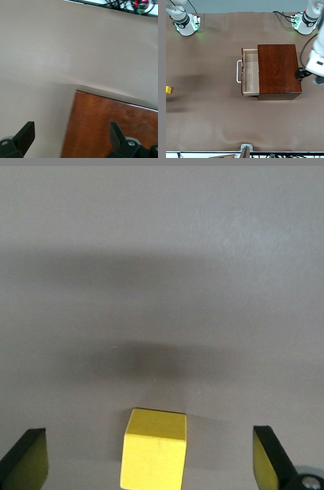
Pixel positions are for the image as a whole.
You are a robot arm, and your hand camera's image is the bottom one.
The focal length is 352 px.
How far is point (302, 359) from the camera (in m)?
0.309
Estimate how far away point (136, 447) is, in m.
0.277
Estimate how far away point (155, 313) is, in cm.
30.9
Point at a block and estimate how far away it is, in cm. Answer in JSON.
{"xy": [154, 452], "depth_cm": 27.7}
